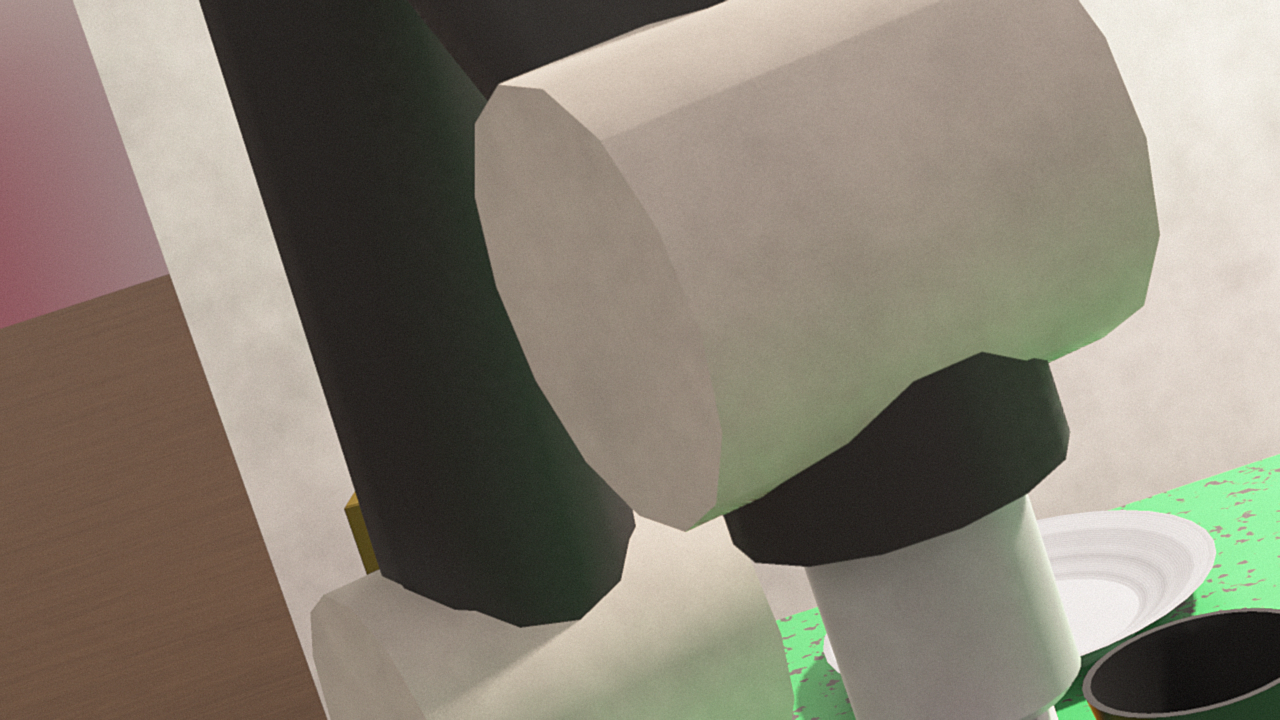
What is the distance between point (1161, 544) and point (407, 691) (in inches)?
24.03

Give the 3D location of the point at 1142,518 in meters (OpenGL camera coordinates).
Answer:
(0.233, -0.074, -1.602)

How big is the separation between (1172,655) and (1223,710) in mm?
85

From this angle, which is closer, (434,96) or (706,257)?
(706,257)

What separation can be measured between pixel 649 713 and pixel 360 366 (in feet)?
0.47

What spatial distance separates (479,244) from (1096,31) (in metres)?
0.30

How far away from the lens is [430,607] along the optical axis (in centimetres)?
106.9

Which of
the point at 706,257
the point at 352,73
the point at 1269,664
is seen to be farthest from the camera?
the point at 1269,664

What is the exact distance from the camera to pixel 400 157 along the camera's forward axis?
101.5cm

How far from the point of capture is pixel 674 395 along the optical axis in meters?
0.75

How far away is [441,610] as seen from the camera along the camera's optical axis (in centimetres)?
106.7

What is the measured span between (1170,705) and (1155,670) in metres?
0.01

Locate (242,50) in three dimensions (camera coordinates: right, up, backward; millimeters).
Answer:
(-117, 91, -1014)

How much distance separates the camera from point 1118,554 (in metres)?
1.59

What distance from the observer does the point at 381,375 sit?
104.0cm

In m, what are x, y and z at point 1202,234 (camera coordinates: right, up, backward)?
(0.323, 0.072, -1.982)

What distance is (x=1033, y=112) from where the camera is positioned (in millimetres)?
761

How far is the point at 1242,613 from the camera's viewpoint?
131.3cm

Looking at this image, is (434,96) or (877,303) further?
(434,96)

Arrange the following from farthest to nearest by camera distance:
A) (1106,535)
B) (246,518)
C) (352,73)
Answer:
(246,518)
(1106,535)
(352,73)

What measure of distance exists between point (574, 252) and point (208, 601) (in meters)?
3.41

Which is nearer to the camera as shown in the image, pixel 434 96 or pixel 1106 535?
pixel 434 96

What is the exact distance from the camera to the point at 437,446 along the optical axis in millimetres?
1046
